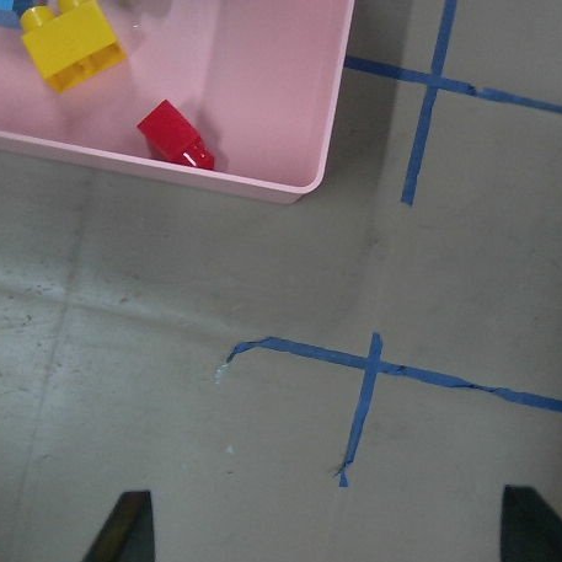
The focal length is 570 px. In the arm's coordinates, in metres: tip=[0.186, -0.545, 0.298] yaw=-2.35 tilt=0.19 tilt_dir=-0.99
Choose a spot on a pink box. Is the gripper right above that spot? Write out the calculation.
Pink box: at (250, 68)
Going straight down, the gripper lands at: (284, 393)
Offset right in the picture ≈ -0.022 m
Offset up in the picture ≈ 0.264 m
Picture right, in the arm's axes = (cos(yaw), sin(yaw)) = (cos(-2.35), sin(-2.35)) = (-0.703, -0.711)
Picture up, in the arm's axes = (-sin(yaw), cos(yaw)) = (0.711, -0.703)
Move = offset right · picture right + offset up · picture up = -0.022 · (-0.703, -0.711) + 0.264 · (0.711, -0.703) = (0.203, -0.170) m
New position = tip + move = (0.186, -0.545) + (0.203, -0.170) = (0.389, -0.715) m
Length of the move = √(0.203² + (-0.170)²) = 0.265 m
Lined up (within 0.02 m)? 0.265 ≥ 0.02, so no
